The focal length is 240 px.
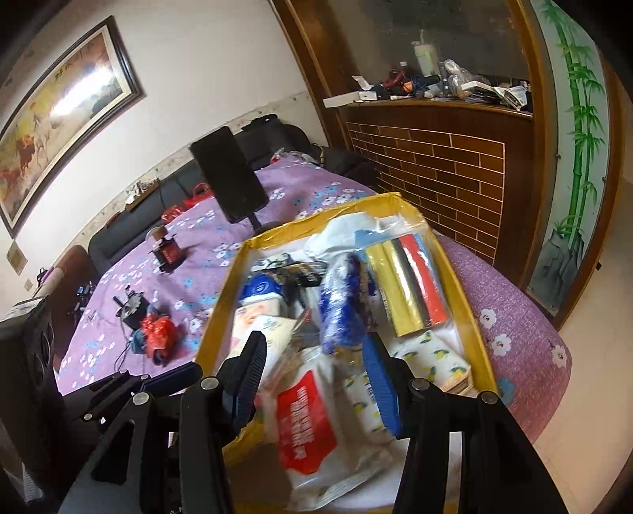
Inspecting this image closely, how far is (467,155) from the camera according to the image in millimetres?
630

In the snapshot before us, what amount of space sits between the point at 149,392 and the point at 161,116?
6.306 feet

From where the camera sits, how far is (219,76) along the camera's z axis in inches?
49.12

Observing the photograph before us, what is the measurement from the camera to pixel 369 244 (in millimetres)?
220

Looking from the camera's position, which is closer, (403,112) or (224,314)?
(224,314)

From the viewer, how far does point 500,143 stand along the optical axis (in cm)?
49.1

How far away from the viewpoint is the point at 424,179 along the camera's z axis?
890 millimetres

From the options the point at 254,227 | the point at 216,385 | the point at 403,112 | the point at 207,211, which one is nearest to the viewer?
the point at 216,385

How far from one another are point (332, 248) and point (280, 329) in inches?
4.54

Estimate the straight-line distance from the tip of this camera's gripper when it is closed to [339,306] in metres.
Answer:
0.037

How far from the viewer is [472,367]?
0.421 ft

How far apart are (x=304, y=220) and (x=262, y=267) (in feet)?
0.276

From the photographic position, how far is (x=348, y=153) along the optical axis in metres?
1.271

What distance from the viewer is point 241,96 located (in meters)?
1.404

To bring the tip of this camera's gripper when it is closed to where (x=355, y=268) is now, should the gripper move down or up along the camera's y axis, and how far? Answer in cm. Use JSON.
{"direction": "up", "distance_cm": 4.0}

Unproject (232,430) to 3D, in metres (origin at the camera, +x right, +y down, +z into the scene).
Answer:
(-0.025, 0.050, 0.063)

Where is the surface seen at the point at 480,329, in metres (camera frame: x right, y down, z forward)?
(0.144, 0.049, 0.169)

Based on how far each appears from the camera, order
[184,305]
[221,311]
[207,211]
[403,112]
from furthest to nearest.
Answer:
[403,112], [207,211], [184,305], [221,311]

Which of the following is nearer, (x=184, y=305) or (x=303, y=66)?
(x=184, y=305)

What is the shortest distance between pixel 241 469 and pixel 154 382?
0.092 metres

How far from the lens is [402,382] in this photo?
8.0 centimetres

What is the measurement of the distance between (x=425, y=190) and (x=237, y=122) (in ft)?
4.648

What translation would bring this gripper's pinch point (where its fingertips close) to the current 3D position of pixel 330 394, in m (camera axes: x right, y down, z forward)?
(0.011, 0.044, 0.018)

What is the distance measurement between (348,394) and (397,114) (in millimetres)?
1022

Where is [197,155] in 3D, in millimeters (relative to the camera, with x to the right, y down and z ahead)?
(-191, -195, 336)

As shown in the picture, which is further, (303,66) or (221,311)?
(303,66)

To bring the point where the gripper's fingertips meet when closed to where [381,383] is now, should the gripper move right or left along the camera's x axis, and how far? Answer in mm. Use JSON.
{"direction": "right", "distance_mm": 26}
